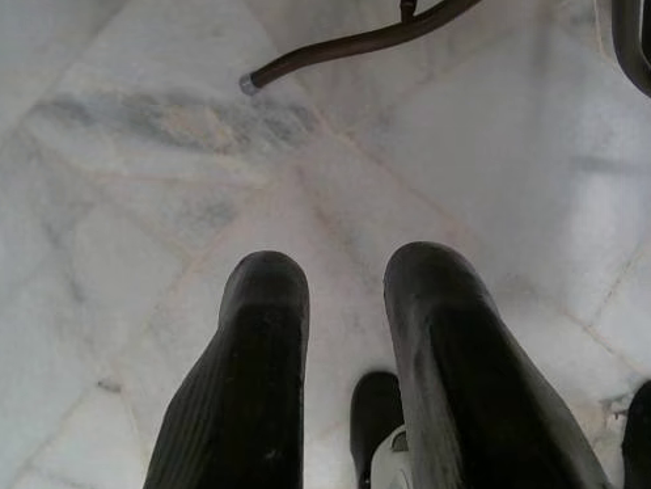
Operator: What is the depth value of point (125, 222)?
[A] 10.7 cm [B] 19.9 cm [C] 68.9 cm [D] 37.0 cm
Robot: C
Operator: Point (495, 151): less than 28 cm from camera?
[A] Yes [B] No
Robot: B
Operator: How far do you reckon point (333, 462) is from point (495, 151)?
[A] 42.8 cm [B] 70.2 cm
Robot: A
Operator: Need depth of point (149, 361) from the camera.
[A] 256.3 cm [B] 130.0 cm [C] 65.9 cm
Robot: C
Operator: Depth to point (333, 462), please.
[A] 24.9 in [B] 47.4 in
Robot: A
